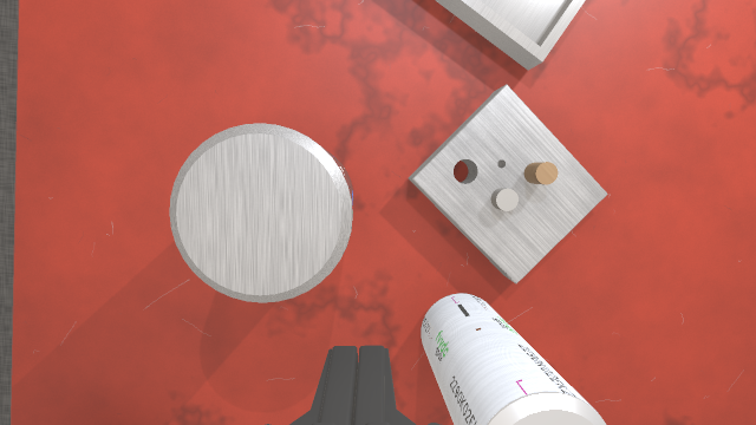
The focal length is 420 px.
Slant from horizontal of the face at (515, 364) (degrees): 90
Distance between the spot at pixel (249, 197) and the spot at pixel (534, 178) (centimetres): 16.6
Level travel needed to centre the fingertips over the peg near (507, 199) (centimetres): 10.2
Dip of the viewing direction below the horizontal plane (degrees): 84
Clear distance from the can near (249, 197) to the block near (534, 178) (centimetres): 3.6
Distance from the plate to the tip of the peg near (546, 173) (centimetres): 1.7
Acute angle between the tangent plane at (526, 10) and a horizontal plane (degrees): 0
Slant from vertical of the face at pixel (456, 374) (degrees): 0
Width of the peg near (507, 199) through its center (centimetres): 1.3
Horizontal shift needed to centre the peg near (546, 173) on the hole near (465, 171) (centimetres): 4.3
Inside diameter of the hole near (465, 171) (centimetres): 1.5
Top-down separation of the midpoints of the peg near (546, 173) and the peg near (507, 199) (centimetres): 2.5
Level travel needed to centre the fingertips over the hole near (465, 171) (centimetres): 9.4
